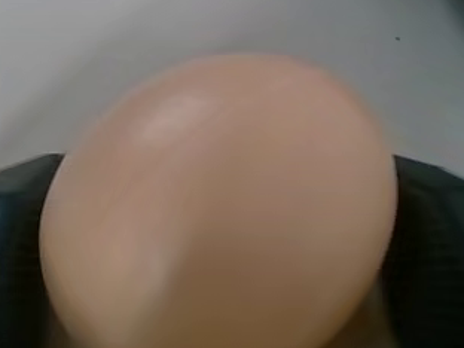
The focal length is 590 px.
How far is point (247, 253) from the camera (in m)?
0.07
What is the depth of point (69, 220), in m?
0.07
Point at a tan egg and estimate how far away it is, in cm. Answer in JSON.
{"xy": [216, 229], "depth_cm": 6.8}
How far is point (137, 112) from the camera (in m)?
0.08
